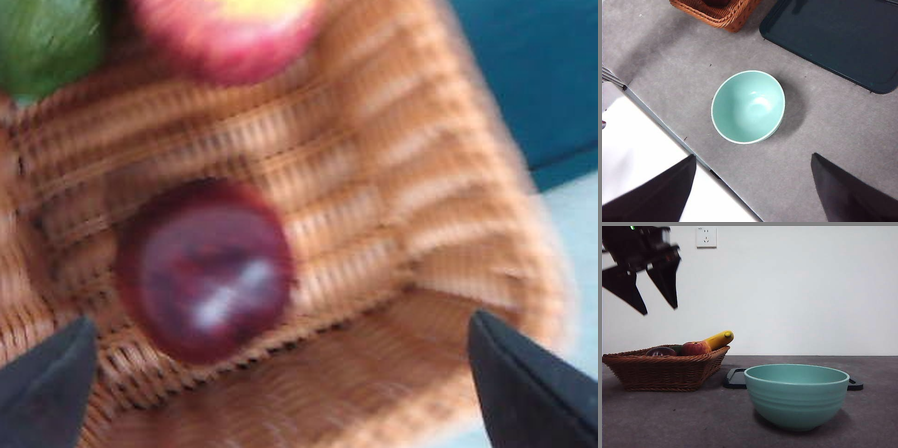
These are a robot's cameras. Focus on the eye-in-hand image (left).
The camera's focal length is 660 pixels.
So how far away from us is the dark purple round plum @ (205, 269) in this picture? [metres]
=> Roughly 0.200 m
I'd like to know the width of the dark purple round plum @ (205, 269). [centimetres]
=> Roughly 5.5 cm
